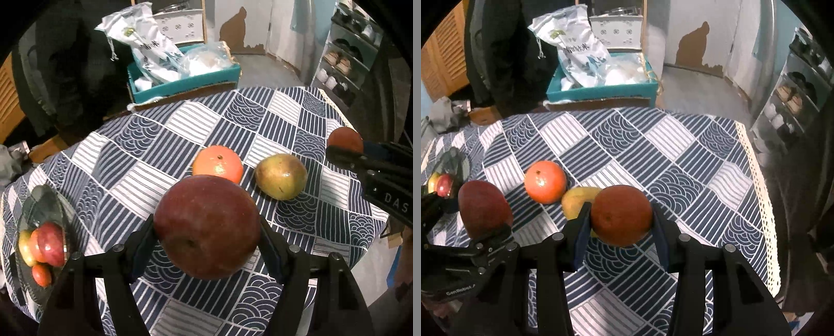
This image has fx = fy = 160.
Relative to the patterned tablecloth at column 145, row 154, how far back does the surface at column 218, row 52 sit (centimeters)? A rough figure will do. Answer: about 14 cm
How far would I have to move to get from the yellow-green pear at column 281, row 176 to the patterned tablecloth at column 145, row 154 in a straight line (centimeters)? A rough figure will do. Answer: about 21 cm
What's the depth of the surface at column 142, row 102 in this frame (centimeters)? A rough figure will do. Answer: about 39 cm
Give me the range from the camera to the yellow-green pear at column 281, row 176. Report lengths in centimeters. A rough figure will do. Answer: about 18 cm
